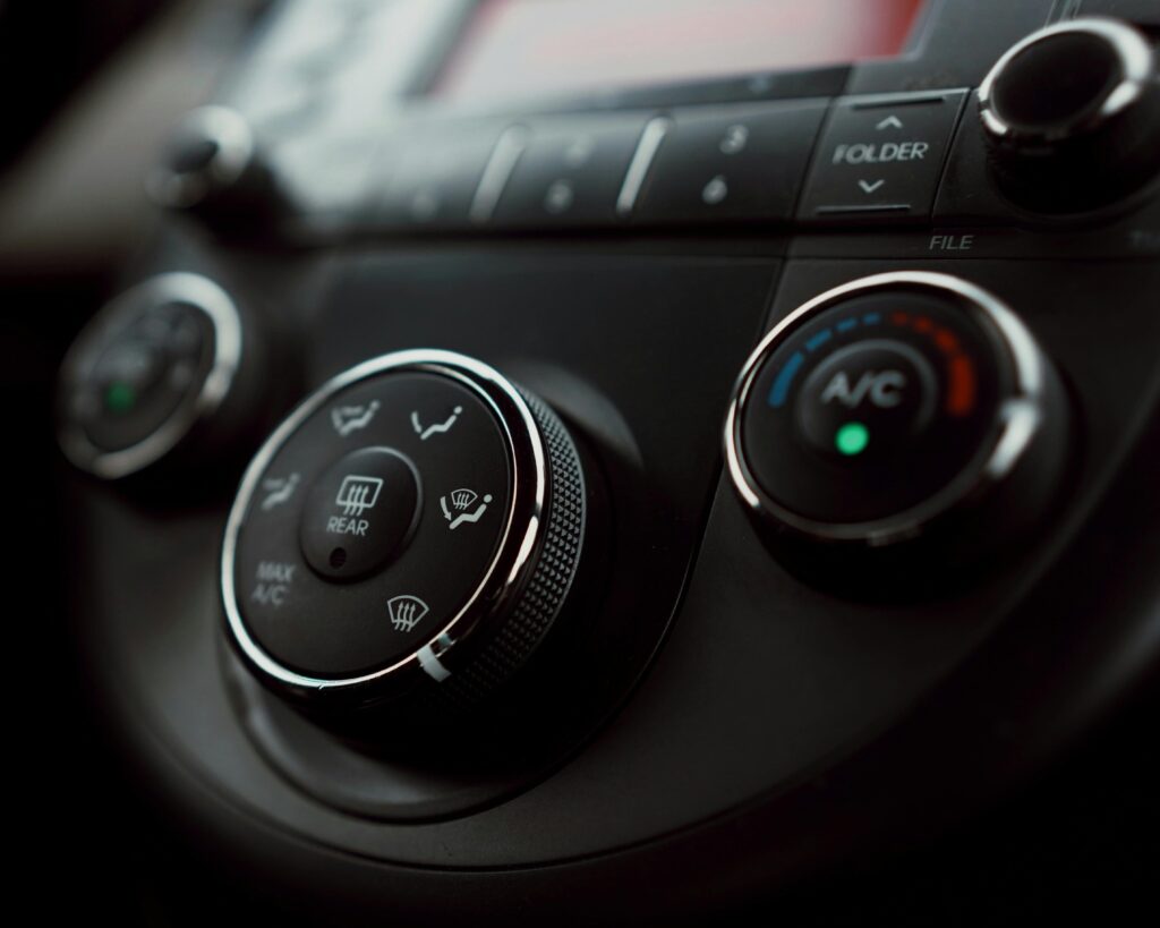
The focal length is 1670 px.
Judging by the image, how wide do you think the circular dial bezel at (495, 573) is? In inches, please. Approximately 2.0 inches.
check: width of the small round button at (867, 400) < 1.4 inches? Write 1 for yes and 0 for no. 1
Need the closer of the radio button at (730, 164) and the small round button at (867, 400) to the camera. The small round button.
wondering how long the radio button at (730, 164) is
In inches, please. Approximately 1.3 inches.
